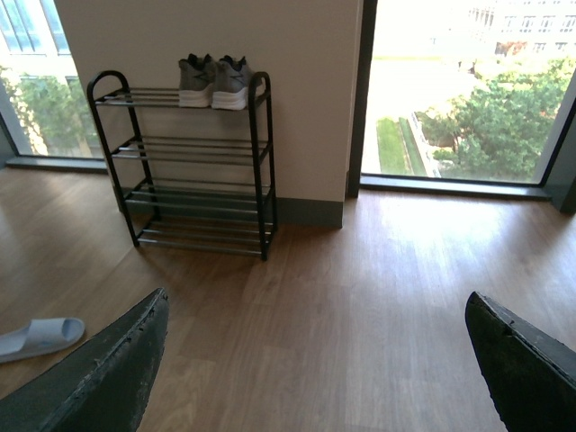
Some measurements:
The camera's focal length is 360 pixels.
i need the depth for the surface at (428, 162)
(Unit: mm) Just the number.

1528

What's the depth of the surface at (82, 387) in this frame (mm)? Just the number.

64

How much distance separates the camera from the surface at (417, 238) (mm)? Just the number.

1240

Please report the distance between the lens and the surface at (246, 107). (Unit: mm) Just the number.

931

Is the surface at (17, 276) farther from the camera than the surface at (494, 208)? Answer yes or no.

No.

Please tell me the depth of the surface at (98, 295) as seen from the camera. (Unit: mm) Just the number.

1021

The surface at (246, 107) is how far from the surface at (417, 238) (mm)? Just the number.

728

